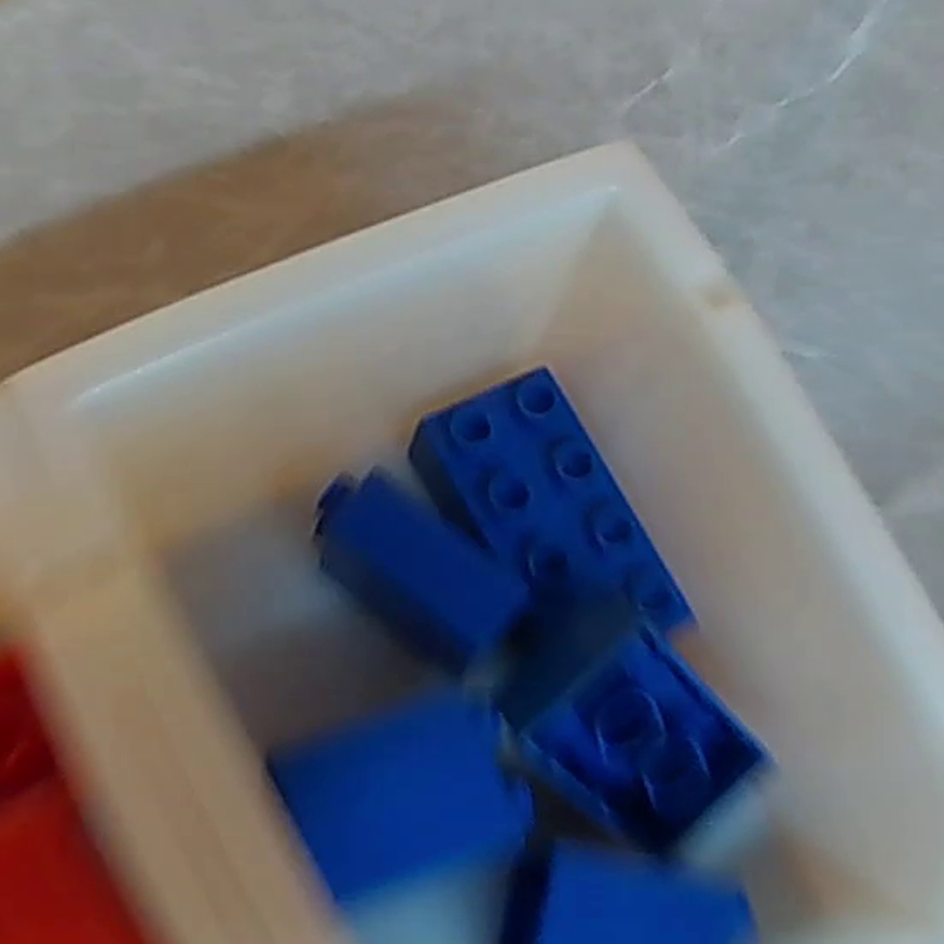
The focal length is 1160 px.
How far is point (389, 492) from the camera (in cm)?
22.3
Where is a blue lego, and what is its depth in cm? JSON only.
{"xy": [394, 797], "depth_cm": 19.9}
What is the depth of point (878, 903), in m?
0.208
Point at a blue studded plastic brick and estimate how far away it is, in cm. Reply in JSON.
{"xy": [509, 463], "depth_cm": 23.7}
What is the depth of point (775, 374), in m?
0.187
